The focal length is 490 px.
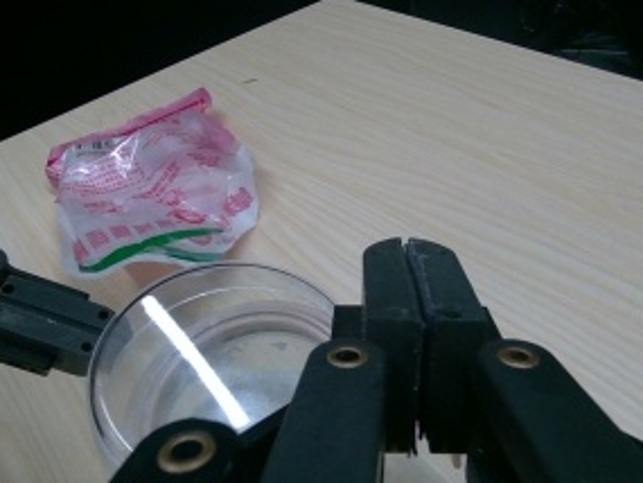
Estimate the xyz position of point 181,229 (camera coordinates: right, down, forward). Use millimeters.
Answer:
(-84, -7, 304)

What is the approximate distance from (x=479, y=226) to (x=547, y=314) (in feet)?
0.259

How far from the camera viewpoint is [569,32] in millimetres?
1693

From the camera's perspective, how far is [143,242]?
0.938ft

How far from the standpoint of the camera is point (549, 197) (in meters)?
0.332

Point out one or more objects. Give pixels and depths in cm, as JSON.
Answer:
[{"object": "cup", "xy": [213, 355], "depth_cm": 17.4}, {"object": "bag", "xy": [156, 186], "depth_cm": 36.3}]

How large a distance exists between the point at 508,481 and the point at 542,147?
360mm

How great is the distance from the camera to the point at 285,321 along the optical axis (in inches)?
7.02

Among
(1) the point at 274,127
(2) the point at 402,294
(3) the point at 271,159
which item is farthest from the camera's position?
(1) the point at 274,127

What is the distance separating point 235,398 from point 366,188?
0.228 m

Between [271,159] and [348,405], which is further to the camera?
[271,159]

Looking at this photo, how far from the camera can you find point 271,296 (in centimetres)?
17.9

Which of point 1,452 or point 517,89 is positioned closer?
point 1,452

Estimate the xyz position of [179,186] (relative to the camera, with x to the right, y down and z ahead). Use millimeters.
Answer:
(-99, -39, 353)

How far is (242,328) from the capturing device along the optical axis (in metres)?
0.178

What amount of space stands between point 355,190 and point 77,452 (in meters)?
0.236

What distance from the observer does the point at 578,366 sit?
241 millimetres

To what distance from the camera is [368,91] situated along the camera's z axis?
18.52 inches
